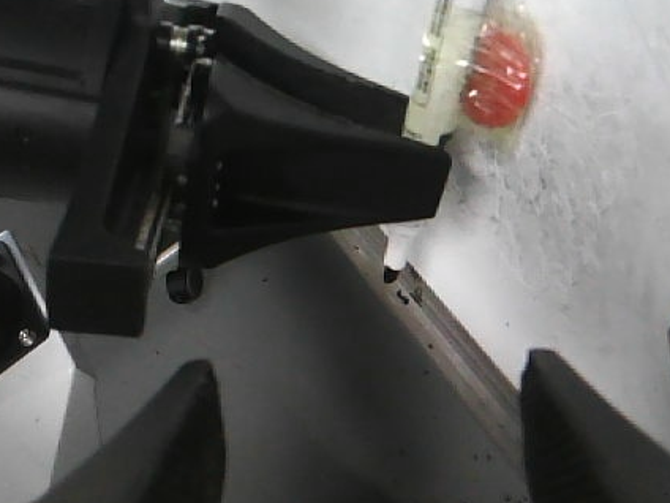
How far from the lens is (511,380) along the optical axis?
25.0 centimetres

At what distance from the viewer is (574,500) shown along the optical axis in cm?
8.6

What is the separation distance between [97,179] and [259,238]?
0.193 feet

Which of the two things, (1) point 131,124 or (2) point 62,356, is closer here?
(1) point 131,124

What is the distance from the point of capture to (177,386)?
0.346 feet

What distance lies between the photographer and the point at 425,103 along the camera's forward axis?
0.220m

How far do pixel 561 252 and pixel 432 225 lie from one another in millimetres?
55

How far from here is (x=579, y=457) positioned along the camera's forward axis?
0.083 meters

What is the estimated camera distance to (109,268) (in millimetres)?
159

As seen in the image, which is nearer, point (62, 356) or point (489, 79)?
point (489, 79)

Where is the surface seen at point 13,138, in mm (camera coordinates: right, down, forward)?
(-75, -27, 184)

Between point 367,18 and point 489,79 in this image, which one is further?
point 367,18

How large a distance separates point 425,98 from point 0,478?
30.3 centimetres

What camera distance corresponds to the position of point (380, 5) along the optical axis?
0.870 feet

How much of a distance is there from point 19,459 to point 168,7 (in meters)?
0.272

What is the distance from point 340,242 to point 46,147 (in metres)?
0.144

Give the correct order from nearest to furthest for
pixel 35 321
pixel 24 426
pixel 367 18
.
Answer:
pixel 367 18
pixel 24 426
pixel 35 321

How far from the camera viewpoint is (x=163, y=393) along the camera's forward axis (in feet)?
0.341

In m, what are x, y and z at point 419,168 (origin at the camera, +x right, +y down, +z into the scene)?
(0.023, -0.023, 0.209)

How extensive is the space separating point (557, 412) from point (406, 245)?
0.172 metres

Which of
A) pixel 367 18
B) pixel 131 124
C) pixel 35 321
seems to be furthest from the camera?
pixel 35 321

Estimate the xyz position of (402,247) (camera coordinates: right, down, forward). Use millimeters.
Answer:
(23, -1, 260)

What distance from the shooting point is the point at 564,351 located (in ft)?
0.757
